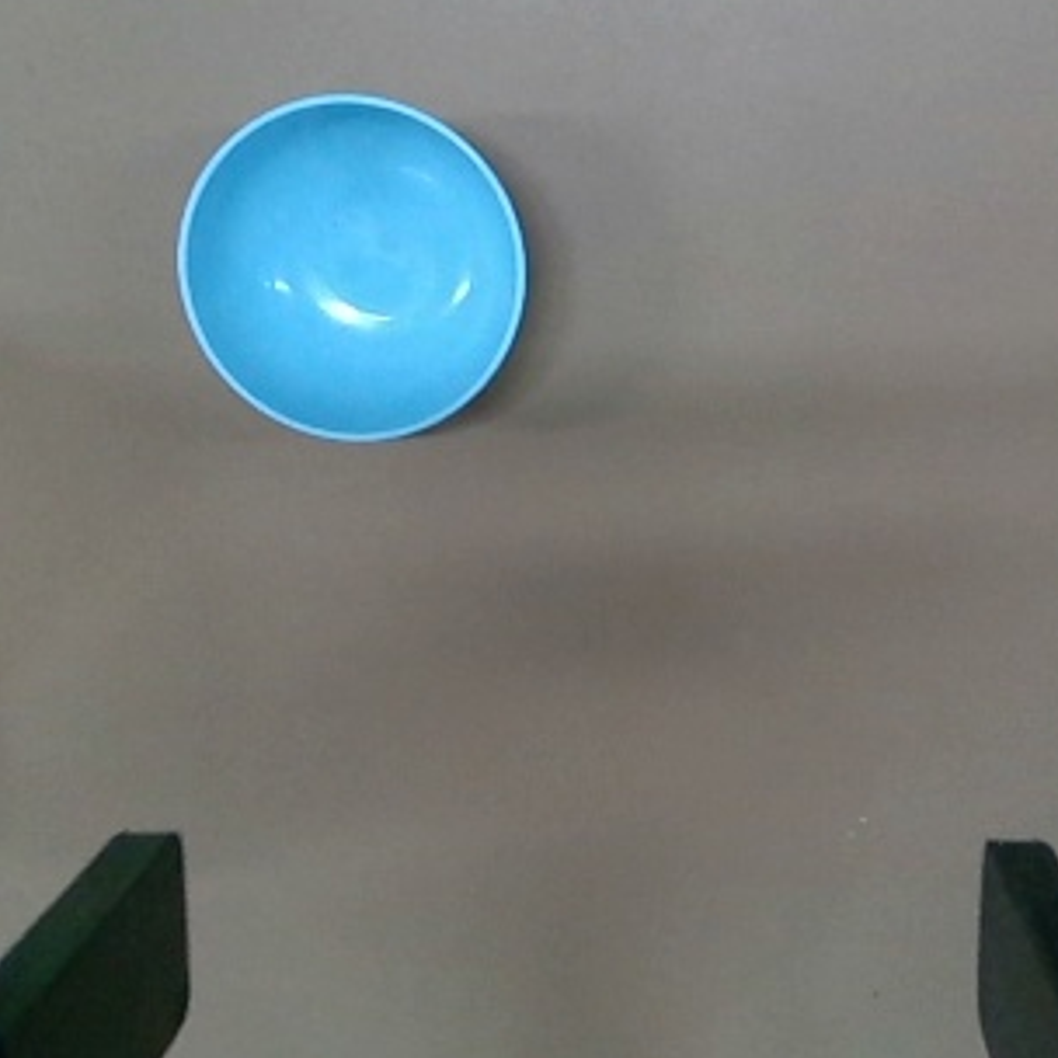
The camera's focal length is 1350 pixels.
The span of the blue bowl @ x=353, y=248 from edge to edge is 13.5 cm.
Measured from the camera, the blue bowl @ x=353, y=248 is 56.1 cm away.
